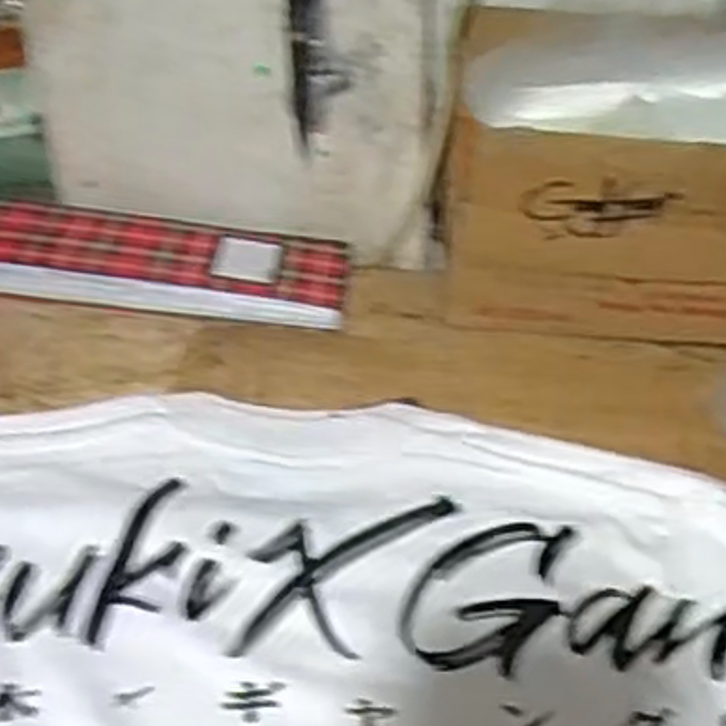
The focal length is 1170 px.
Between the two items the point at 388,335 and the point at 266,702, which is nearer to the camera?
the point at 266,702

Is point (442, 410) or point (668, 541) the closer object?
point (668, 541)

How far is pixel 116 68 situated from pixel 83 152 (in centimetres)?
8.8

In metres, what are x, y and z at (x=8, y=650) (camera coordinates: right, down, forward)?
(-0.200, 0.161, 0.678)

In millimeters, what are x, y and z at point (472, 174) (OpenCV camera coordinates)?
(82, -141, 864)

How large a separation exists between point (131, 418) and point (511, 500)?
260 millimetres

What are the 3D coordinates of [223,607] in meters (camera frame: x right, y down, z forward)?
(-0.082, 0.142, 0.702)

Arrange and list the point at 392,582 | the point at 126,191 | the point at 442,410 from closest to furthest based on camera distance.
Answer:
the point at 392,582 < the point at 442,410 < the point at 126,191

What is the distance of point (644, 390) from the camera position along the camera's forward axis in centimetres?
89.3

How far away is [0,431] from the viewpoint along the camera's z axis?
78.6 centimetres

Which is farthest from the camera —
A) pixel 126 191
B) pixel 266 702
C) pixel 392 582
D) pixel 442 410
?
pixel 126 191

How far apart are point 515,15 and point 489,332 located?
0.29 meters

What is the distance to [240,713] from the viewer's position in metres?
0.65

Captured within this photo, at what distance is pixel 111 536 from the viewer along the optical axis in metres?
0.73

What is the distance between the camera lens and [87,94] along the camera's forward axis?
0.93 meters

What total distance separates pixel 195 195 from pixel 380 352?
0.22 meters

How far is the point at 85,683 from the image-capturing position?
667mm

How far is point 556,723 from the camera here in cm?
66.1

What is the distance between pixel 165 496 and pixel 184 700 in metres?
0.14

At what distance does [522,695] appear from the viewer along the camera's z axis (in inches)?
26.49

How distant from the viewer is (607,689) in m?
0.68

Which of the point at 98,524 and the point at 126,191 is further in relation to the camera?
the point at 126,191

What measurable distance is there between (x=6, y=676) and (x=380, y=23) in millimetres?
519
